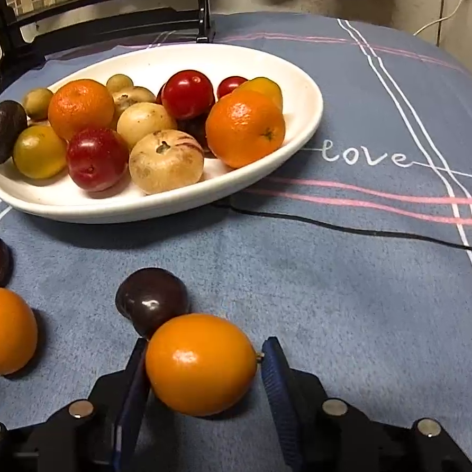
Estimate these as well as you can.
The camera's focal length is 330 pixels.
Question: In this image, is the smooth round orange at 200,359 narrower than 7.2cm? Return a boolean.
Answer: True

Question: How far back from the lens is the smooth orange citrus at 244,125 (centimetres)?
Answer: About 15.9cm

